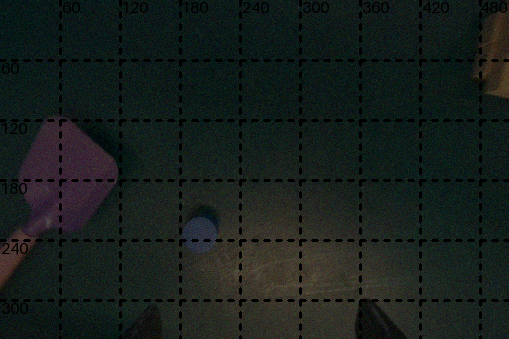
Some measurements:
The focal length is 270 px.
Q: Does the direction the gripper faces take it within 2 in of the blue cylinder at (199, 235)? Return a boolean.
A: False
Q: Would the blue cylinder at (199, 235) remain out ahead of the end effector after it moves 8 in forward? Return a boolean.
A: False
